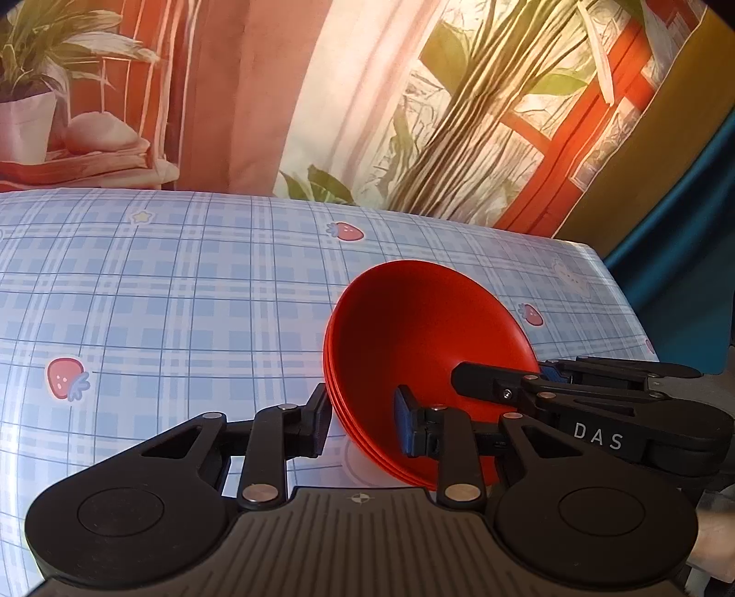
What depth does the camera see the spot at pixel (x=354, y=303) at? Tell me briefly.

About 14.9 cm from the camera.

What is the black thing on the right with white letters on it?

It is a black mechanical device, which looks like part of another gripper, marked "DAS".

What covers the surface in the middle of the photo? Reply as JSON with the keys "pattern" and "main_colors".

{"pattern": "checked, with small printed strawberries", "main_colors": ["light blue", "white"]}

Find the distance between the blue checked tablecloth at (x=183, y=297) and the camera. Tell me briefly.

About 18.4 cm from the camera.

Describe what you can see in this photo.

A black gripper reaches in from the bottom of the view over a table with a patterned cover, where a round red object is tilted up near the jaws. Another black device comes in from the right, close to the red object. Behind the table is a warm-toned backdrop with plants and orange-red frames, and there is dark blue fabric at the right.

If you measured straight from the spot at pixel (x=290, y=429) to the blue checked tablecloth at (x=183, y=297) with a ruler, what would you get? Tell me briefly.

Close to 13.0 cm.

